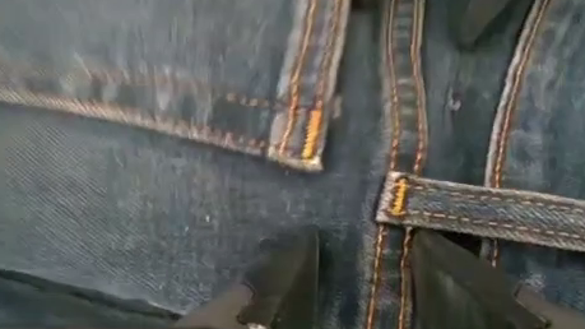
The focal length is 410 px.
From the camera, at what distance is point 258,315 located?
62 millimetres

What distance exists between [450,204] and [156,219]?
0.087m

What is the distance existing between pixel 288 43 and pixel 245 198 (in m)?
0.049

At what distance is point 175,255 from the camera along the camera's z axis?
124mm

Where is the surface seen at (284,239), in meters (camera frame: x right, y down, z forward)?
(-0.002, 0.022, 0.121)

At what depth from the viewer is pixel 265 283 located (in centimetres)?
7.3

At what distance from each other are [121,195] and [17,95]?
0.050m

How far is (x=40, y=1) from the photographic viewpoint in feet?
0.464

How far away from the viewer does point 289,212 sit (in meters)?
0.122

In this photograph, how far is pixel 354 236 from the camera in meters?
0.118

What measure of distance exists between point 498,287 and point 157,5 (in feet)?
0.415

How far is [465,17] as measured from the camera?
0.416ft

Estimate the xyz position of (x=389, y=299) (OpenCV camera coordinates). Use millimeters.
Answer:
(27, 37, 112)

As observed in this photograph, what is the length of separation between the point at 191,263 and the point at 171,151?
0.034 metres

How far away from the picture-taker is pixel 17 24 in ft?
0.463

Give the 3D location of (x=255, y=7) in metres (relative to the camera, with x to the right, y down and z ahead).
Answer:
(-0.011, -0.050, 0.132)

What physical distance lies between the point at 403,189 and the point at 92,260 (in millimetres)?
96

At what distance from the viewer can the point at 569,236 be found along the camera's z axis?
0.350ft
